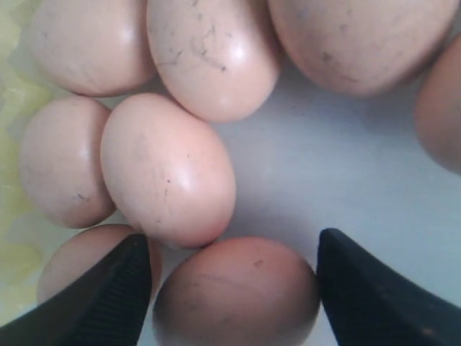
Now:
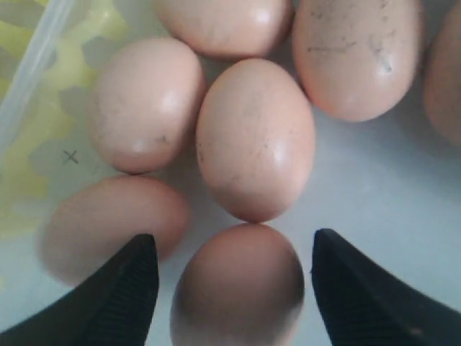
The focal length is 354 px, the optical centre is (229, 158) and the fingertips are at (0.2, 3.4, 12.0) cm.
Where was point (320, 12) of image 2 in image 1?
[150, 26]
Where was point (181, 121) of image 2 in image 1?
[92, 175]
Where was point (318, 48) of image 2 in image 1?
[160, 64]
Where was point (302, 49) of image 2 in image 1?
[157, 66]
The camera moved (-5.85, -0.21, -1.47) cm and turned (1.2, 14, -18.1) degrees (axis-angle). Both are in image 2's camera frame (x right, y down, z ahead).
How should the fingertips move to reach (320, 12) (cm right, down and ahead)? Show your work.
Same point in image 1: (150, 26)
Lens distortion: small
Corrected for the turn = (150, 26) rotated by (-1.2, -14, 18.1) degrees = (104, -8)
Shift in x = 104 - 320 = -216 px
Pixels from centre = 104 - 229 = -125 px
Depth = (focal length × move right - pixels from centre × move ahead) / shift = (354 × (-5.85) - (-125) × (-1.47)) / (-216) = (-2070.9 - 183.75) / (-216) = -2254.65 / (-216) = 10.4 cm
Right of the camera = (x - centre x) × depth / focal length = (320 - 229) × 10.4 / 354 = 2.7 cm
Down from the camera = (y - centre y) × depth / focal length = (12 - 158) × 10.4 / 354 = -4.3 cm
Offset = (right, down, depth) - fingertips = (2.7, -4.3, 10.4) - (0.2, 3.4, 12.0) = (2.5, -7.7, -1.6) cm
Is that point where the fingertips would close? no
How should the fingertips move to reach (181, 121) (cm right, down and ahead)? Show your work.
Same point in image 1: (92, 175)
Lens distortion: small
Corrected for the turn = (92, 175) rotated by (-1.2, -14, 18.1) degrees = (-18, 121)
Shift in x = -18 - 181 = -199 px
Pixels from centre = -18 - 229 = -247 px
Depth = (focal length × move right - pixels from centre × move ahead) / shift = (354 × (-5.85) - (-247) × (-1.47)) / (-199) = (-2070.9 - 363.09) / (-199) = -2433.99 / (-199) = 12.2 cm
Right of the camera = (x - centre x) × depth / focal length = (181 - 229) × 12.2 / 354 = -1.7 cm
Down from the camera = (y - centre y) × depth / focal length = (121 - 158) × 12.2 / 354 = -1.3 cm
Offset = (right, down, depth) - fingertips = (-1.7, -1.3, 12.2) - (0.2, 3.4, 12.0) = (-1.9, -4.7, 0.2) cm
Is that point where the fingertips would close? no
